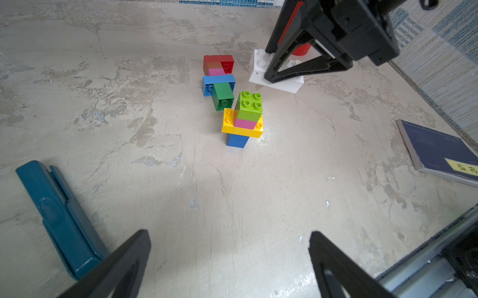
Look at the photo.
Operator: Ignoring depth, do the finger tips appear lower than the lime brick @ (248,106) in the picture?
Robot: yes
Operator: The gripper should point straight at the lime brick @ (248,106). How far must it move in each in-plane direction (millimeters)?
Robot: right 21 millimetres and up 31 millimetres
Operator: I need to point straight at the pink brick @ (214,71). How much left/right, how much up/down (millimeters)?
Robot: left 33 millimetres and up 58 millimetres
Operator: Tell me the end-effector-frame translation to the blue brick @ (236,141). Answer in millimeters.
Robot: right 8 millimetres, down 36 millimetres and forward 193 millimetres
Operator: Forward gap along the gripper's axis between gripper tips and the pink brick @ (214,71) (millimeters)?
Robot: roughly 297 millimetres
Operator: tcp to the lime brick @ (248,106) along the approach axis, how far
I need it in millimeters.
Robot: roughly 156 millimetres
